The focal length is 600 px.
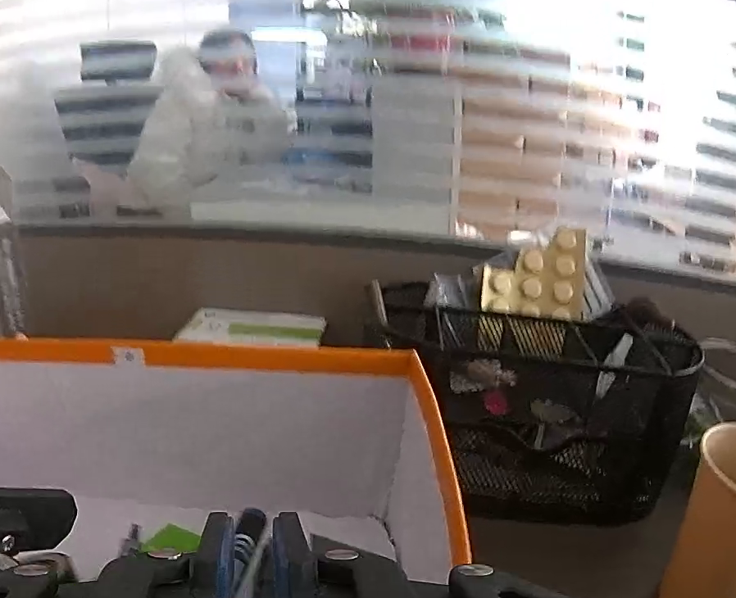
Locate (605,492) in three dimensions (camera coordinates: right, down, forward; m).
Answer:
(0.147, 0.110, 0.337)

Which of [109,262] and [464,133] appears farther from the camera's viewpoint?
[109,262]

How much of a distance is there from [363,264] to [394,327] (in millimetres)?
66

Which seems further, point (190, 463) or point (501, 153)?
point (501, 153)

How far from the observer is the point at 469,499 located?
34.6 cm

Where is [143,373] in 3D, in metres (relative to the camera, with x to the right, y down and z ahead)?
(-0.112, 0.037, 0.291)

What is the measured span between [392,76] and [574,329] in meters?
0.196

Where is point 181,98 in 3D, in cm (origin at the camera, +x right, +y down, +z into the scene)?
(-12.2, -14.1, 39.3)

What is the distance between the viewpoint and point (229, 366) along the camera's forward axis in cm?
29.2

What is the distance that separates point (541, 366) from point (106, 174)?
32.2 cm

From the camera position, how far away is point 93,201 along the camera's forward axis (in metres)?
0.419

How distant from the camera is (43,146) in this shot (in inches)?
15.98

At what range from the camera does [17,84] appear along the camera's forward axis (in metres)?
0.390

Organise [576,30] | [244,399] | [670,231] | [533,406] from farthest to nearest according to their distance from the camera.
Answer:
[670,231] > [576,30] > [533,406] > [244,399]

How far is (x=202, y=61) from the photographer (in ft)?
1.257

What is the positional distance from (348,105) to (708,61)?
0.258 meters

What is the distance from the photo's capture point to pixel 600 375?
318 mm

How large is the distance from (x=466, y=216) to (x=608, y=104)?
0.128 metres

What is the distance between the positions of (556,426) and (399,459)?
0.309 ft

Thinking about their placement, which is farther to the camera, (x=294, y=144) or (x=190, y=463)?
(x=294, y=144)

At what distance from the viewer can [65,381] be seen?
0.289 m

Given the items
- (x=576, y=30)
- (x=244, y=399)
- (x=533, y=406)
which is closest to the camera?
(x=244, y=399)

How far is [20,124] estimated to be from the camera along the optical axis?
40.1cm
